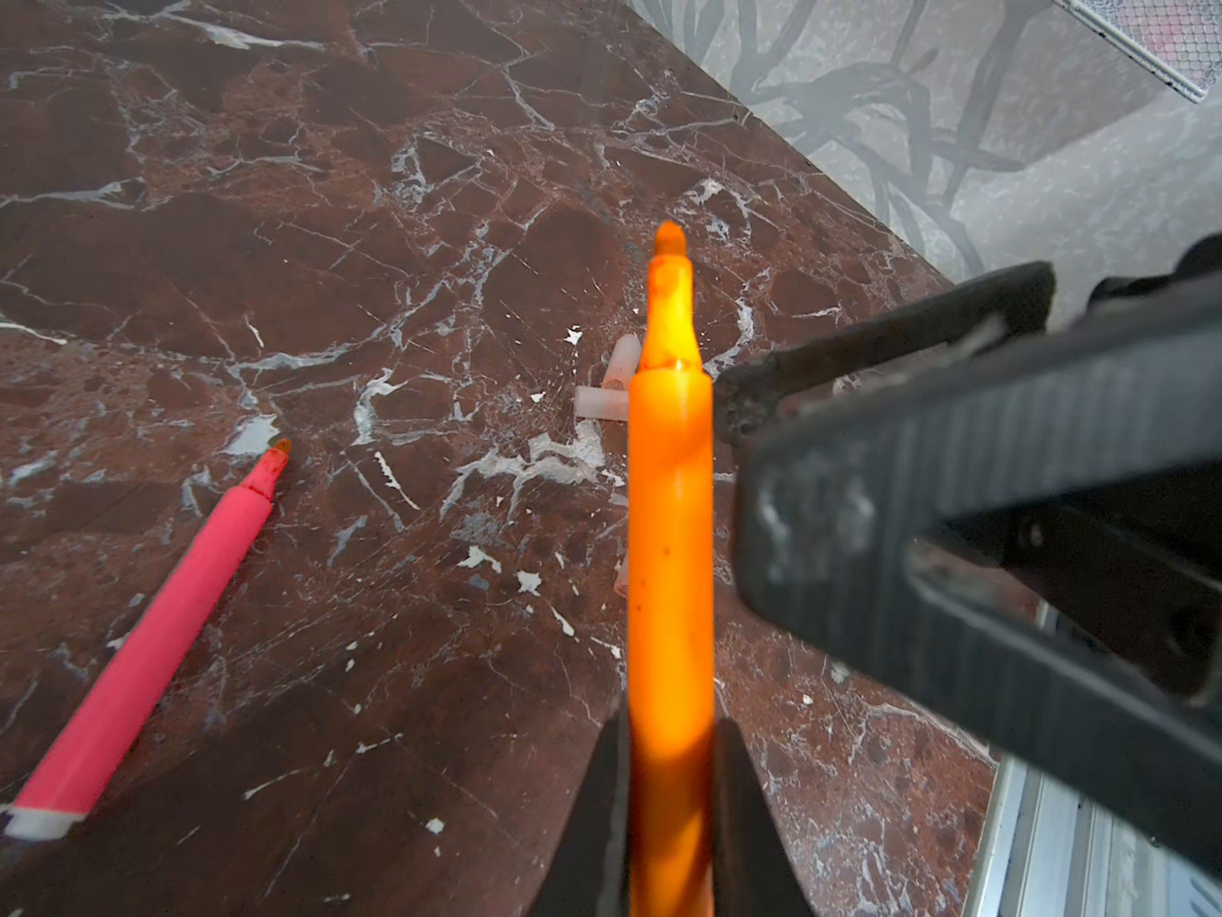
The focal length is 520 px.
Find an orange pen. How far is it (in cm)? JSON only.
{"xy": [671, 517], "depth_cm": 8.4}
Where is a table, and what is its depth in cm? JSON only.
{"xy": [263, 238], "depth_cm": 26.1}
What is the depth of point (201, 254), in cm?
24.4
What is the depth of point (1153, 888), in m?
0.247
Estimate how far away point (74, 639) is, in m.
0.160
